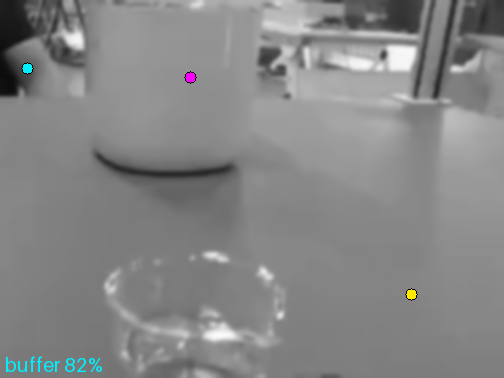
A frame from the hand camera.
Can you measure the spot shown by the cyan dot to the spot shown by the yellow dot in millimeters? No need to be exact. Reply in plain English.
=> Estimated: 1073mm.
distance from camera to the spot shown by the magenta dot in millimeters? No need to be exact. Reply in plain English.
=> The spot shown by the magenta dot sits about 441mm away.
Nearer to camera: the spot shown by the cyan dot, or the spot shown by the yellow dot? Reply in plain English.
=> Looks like the spot shown by the yellow dot.
